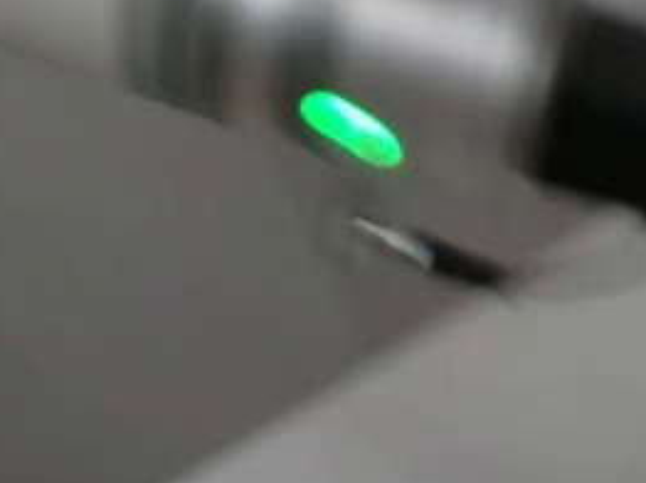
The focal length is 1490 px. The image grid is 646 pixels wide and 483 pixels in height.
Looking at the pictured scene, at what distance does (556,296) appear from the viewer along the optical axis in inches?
30.01

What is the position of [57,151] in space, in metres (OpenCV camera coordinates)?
(-0.229, -0.078, 1.297)

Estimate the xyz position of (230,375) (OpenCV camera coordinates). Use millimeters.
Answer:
(-88, 128, 1422)

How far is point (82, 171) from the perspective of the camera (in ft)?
4.255

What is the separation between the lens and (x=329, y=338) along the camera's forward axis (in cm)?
142.5

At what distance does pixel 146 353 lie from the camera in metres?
1.392

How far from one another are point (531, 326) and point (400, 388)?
0.073 meters

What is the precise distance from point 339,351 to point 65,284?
0.891 ft

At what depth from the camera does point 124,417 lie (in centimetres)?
140.9

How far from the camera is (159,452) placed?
144.3cm

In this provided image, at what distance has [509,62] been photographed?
369mm

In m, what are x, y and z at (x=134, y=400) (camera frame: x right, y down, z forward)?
(-0.177, 0.149, 1.403)

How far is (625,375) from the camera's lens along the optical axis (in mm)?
670

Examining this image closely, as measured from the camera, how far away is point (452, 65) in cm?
37.1
